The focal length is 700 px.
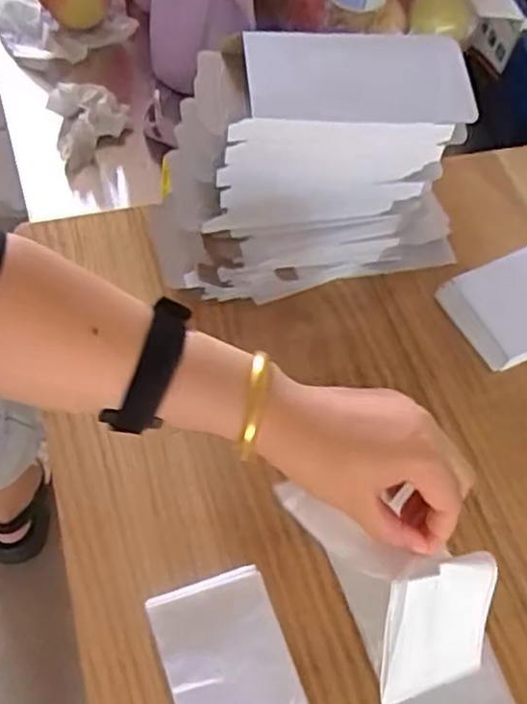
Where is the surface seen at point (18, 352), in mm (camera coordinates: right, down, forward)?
(-129, 1, 365)

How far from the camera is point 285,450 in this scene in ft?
1.32

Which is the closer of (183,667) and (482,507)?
(183,667)

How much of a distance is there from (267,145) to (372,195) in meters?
0.11

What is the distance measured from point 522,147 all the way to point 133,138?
41.6cm

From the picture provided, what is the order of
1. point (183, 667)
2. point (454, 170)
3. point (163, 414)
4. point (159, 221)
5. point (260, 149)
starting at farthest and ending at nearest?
point (454, 170) → point (159, 221) → point (260, 149) → point (183, 667) → point (163, 414)

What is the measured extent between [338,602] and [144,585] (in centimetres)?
13.8

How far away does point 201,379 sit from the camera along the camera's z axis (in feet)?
1.27

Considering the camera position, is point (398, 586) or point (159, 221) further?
point (159, 221)

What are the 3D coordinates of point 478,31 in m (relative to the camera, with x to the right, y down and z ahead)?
(0.240, -0.358, 0.850)

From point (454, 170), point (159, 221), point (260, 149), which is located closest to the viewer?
point (260, 149)

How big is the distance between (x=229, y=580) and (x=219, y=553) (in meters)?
0.03

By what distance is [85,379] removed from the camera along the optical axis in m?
0.37

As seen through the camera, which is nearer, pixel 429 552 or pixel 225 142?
pixel 429 552

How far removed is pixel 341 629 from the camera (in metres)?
0.48

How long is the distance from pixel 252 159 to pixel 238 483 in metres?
0.23

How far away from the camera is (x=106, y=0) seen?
91.6cm

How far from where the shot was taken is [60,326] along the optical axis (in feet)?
1.18

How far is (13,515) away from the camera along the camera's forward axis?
924 mm

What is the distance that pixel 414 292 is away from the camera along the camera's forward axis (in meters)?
0.64

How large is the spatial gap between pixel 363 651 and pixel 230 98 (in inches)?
15.50

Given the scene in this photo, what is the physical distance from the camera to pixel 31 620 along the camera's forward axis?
3.076 feet

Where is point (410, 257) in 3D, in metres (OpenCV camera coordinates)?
(0.127, -0.080, 0.634)
